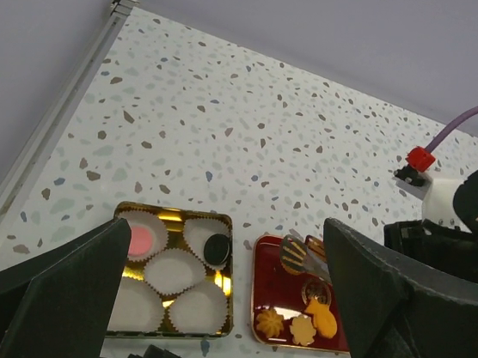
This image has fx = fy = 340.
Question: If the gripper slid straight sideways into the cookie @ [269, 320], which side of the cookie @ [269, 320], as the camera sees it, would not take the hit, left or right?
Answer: Right

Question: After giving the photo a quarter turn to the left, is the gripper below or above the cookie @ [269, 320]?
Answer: Below

